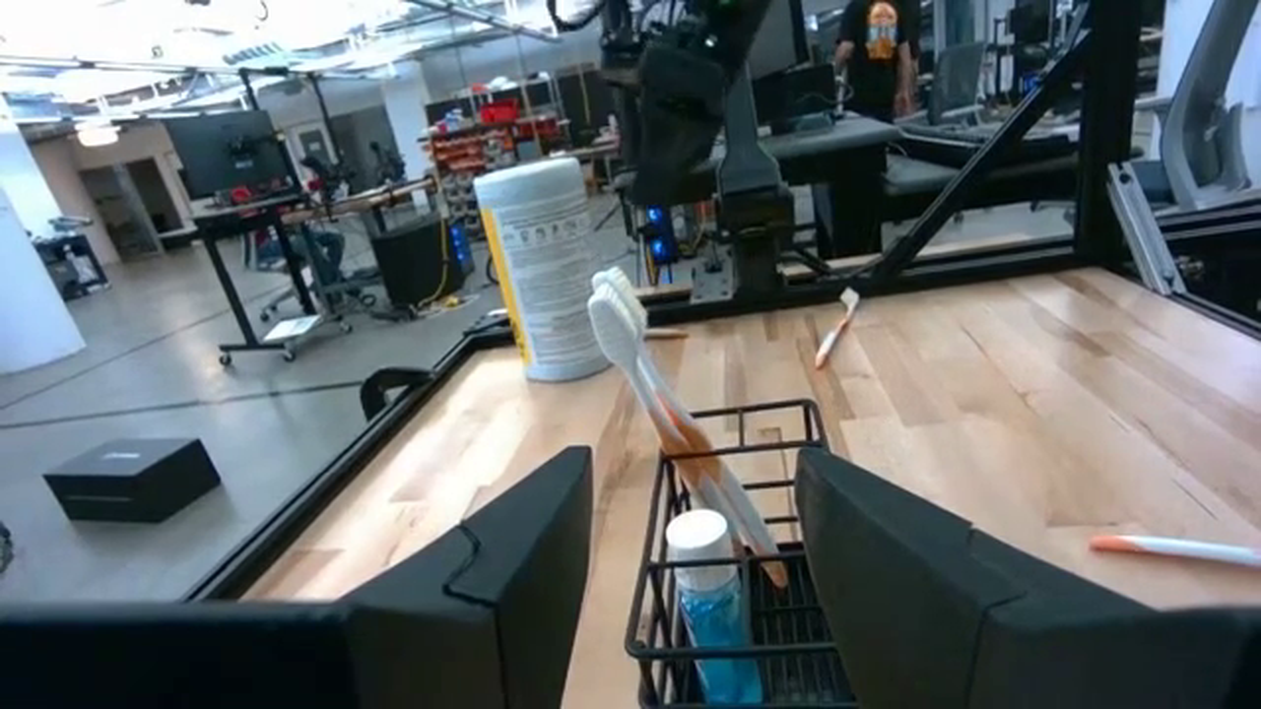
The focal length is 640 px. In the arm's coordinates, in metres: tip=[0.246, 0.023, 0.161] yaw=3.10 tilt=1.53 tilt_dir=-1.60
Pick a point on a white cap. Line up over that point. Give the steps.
White cap: at (698, 538)
Going straight down, the gripper lands: below the image
Error right in the image: about -0.005 m
Error up in the image: about 0.100 m
Image right, in the arm's axes = (cos(yaw), sin(yaw)) = (cos(3.10), sin(3.10)) = (-0.999, 0.042)
Image up, in the arm's axes = (-sin(yaw), cos(yaw)) = (-0.042, -0.999)
Move = error right * image right + error up * image up = -0.005 * (-0.999, 0.042) + 0.100 * (-0.042, -0.999) = (0.001, -0.100) m
New position = tip + move = (0.246, 0.023) + (0.001, -0.100) = (0.247, -0.077) m
Length of the move = sqrt(0.001^2 + (-0.100)^2) = 0.100 m
Lined up to begin with (within 0.02 m)? 0.100 >= 0.02, so no
